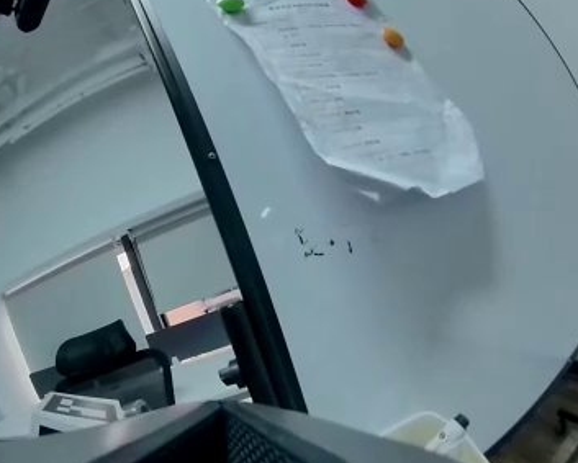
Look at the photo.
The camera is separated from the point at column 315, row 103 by 20.7 cm.
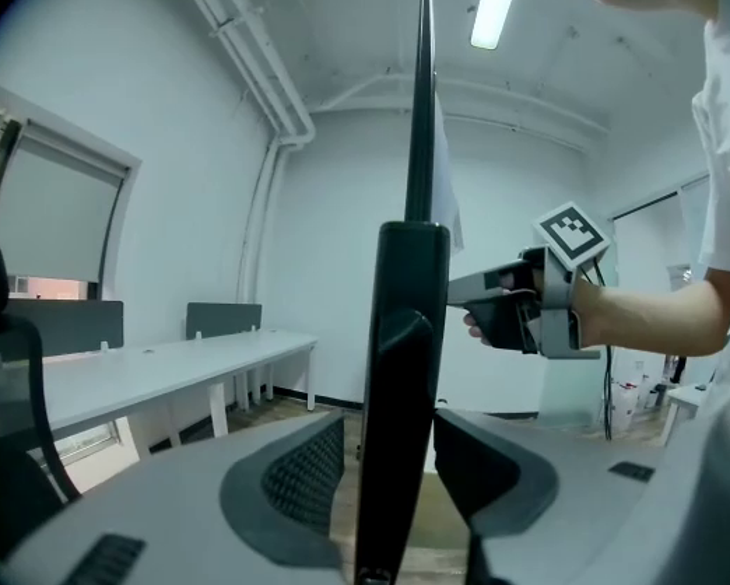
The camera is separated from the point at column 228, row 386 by 170.9 cm.
